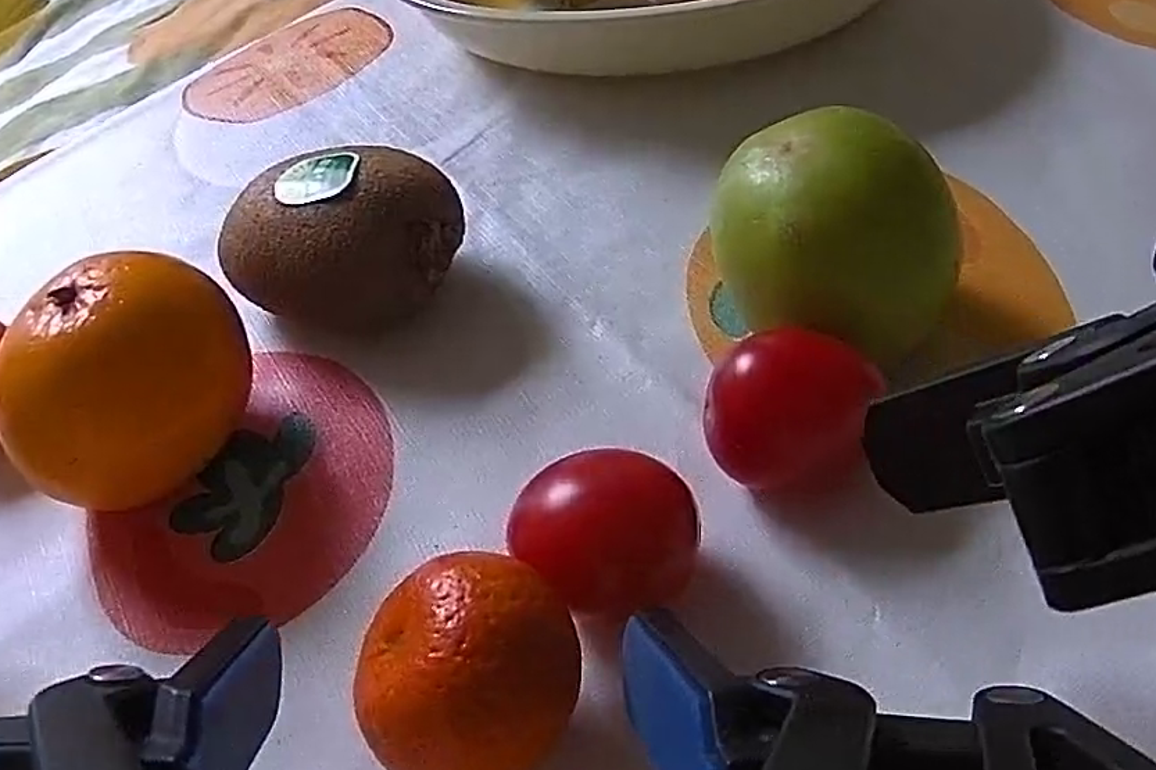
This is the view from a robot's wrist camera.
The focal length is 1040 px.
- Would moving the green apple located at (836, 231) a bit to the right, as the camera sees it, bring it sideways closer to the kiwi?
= no
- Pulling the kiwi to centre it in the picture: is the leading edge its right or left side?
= right
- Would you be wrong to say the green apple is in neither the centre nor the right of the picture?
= yes
